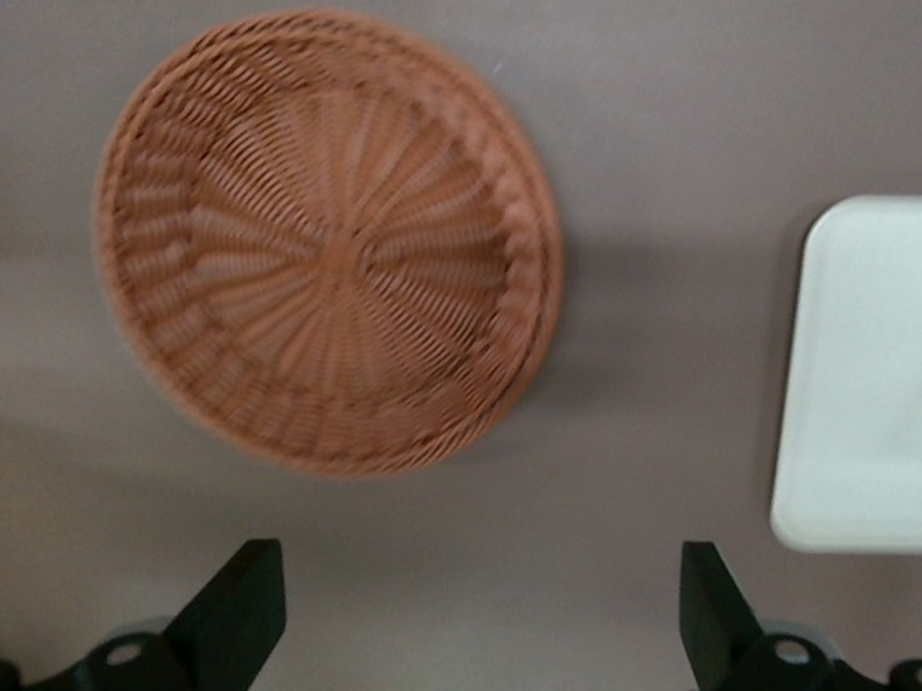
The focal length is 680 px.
[INFO] object width the basket (cm): 29
[INFO] direct distance the tray @ [881, 394]–the basket @ [323, 240] (cm): 41
[INFO] the basket z-depth (cm): 45
